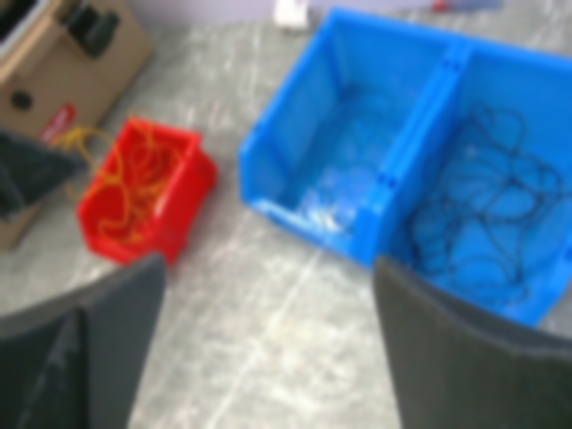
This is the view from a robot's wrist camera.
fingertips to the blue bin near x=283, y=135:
31 centimeters
